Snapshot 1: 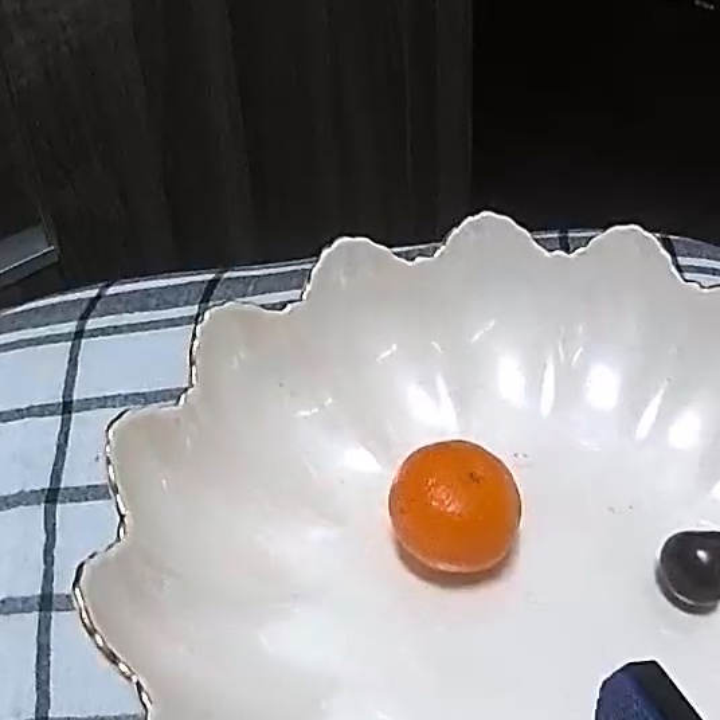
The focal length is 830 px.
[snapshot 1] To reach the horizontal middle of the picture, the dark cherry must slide left.
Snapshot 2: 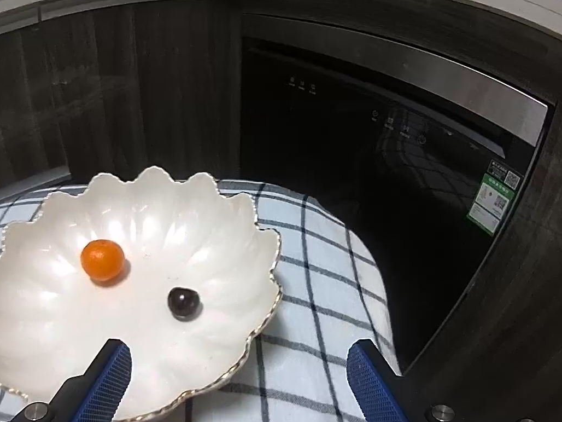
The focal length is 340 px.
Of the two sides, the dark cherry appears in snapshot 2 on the left.
